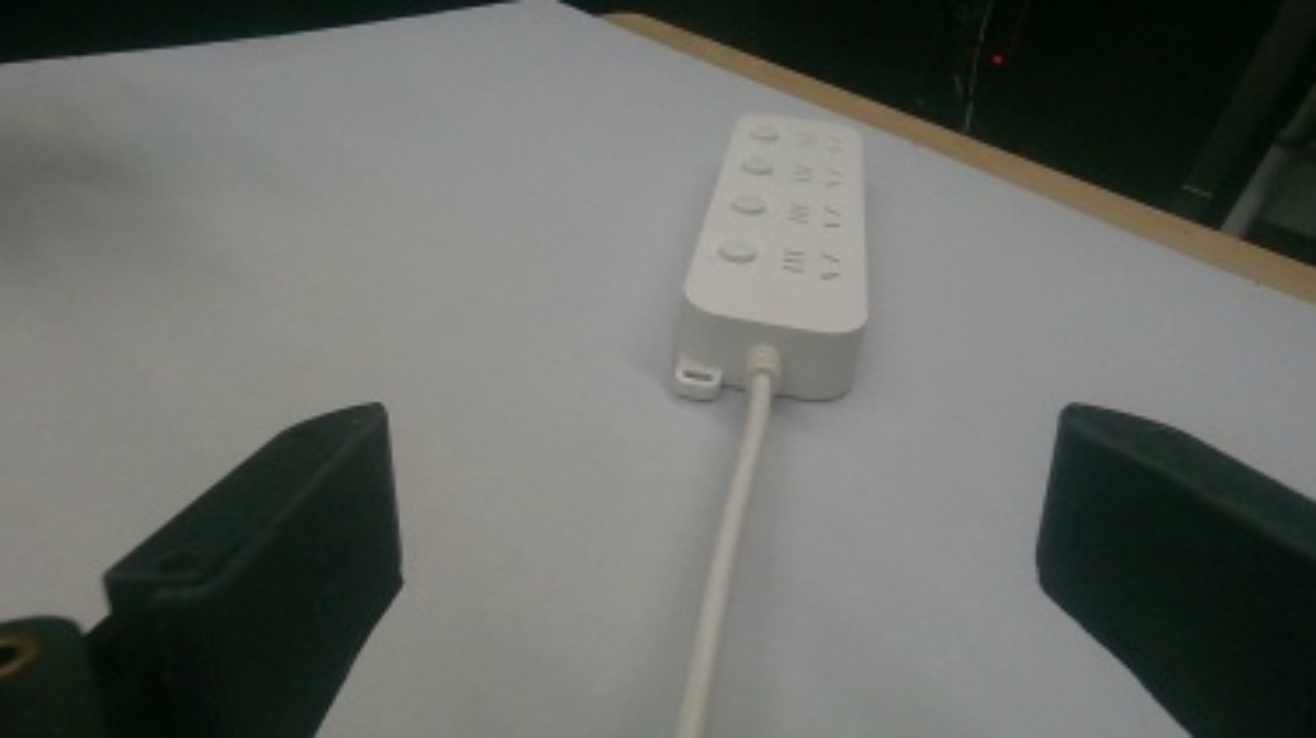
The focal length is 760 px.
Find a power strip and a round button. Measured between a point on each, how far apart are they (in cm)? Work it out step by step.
Power strip: at (775, 278), depth: about 28.6 cm
Round button: at (740, 250), depth: about 29.6 cm
Gap in the image plane: about 1.7 cm
Depth gap = 29.6 - 28.6 = 1.0 cm
Straight-line distance = sqrt(gap in the image plane^2 + depth gap^2) = sqrt(1.7^2 + 1.0^2) = 2.0 cm
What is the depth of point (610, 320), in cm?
31.2
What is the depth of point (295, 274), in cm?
32.0
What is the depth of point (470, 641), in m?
0.20
